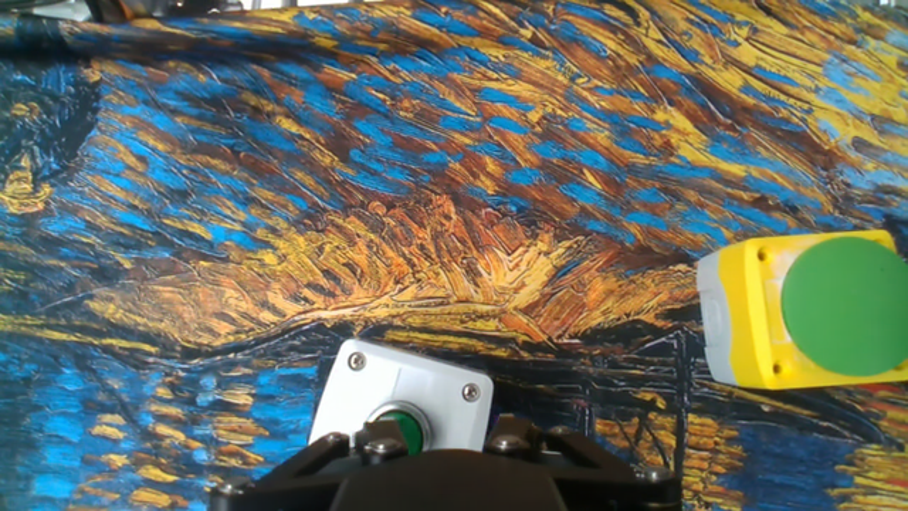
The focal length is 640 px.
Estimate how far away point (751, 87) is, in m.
0.380
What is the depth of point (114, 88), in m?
0.381
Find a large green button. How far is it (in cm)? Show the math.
Position in the image: (846, 278)
Endpoints: (844, 237), (844, 374)
Apparent size = 374 − 237 = 137 px
Actual size ≈ 5.8 cm
Distance from the camera = focal length × actual size / apparent size = 640 × 5.8 / 137 = 27.1 cm
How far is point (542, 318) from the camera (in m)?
0.359
